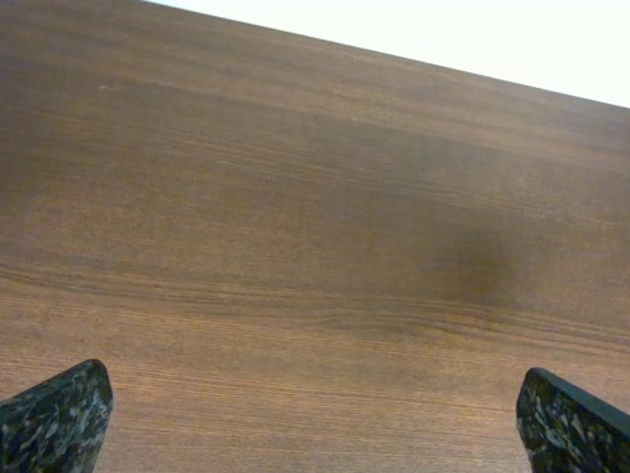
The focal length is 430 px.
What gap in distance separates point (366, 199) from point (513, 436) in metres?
0.29

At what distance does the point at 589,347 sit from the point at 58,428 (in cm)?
53.1

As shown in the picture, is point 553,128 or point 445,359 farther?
point 553,128

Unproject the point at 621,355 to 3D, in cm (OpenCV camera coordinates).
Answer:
(34.4, 13.3, 46.6)

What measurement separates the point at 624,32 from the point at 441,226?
400 millimetres

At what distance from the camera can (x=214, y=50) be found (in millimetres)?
561

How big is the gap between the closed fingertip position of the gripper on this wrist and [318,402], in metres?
0.31

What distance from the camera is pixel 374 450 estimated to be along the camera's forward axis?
372 millimetres

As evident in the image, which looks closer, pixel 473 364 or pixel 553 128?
pixel 473 364

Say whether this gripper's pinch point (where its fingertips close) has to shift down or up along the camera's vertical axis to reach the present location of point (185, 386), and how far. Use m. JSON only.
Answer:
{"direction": "down", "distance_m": 0.095}

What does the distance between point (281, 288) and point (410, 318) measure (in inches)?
5.34

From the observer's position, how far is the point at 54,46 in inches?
20.11

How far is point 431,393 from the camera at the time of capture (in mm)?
405

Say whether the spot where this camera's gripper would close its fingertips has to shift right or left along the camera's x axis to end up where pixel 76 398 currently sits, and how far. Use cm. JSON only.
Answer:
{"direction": "left", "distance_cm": 4.6}

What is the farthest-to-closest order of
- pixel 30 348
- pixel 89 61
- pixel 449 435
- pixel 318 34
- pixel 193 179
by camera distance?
pixel 318 34, pixel 89 61, pixel 193 179, pixel 449 435, pixel 30 348

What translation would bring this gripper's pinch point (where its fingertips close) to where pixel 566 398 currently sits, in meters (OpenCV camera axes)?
(0.047, -0.003, -0.016)

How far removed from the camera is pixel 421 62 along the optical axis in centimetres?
63.7

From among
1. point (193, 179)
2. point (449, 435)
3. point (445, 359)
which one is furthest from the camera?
point (193, 179)

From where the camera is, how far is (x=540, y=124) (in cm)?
62.5

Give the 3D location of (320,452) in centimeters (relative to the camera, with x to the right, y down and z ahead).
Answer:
(0.5, 18.4, 36.2)

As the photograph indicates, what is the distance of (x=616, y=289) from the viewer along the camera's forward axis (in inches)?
20.00

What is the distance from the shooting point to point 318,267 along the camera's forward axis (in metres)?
0.44

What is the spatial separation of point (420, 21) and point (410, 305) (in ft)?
1.31

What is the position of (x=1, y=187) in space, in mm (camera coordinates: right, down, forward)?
(-304, -48, 417)

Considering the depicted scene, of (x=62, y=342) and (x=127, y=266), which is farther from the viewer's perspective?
(x=127, y=266)

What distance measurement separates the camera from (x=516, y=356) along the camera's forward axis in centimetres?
44.1

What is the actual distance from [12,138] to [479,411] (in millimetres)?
545
